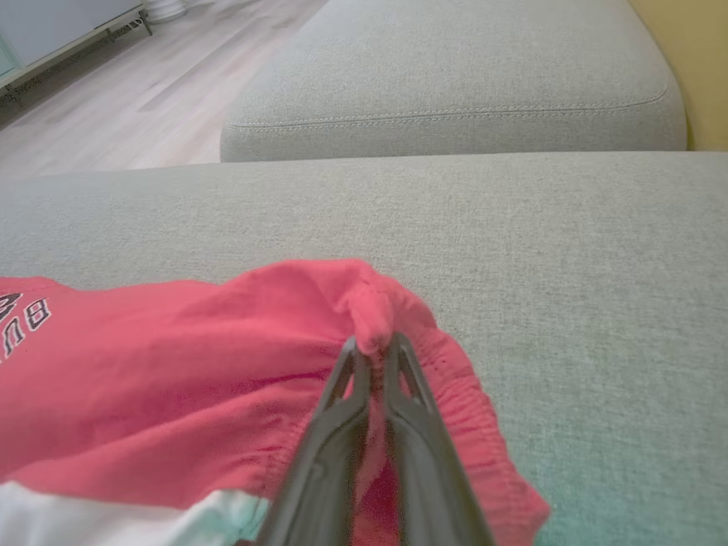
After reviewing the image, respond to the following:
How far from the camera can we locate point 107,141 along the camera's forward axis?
59.90 inches

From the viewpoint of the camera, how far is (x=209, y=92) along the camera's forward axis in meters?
1.699

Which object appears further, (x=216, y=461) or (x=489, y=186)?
(x=489, y=186)

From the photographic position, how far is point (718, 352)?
148 millimetres

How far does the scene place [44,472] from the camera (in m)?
0.101

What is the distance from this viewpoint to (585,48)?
1.540ft

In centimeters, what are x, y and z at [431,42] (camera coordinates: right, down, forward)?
(8.2, -27.9, 52.0)

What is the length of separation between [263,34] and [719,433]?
2.541m

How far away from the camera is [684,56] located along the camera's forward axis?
46.3 centimetres

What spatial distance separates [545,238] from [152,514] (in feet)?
0.667

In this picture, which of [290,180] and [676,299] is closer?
[676,299]

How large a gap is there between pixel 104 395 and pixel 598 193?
25.9 centimetres

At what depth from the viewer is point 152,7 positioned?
112.07 inches

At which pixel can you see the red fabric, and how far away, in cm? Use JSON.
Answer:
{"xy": [173, 372], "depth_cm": 10.8}

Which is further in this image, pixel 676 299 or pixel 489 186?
pixel 489 186

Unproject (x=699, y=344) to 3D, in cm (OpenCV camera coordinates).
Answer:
(13.2, 2.8, 15.2)

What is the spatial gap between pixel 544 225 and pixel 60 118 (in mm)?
2246

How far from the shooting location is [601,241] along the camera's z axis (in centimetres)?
20.5
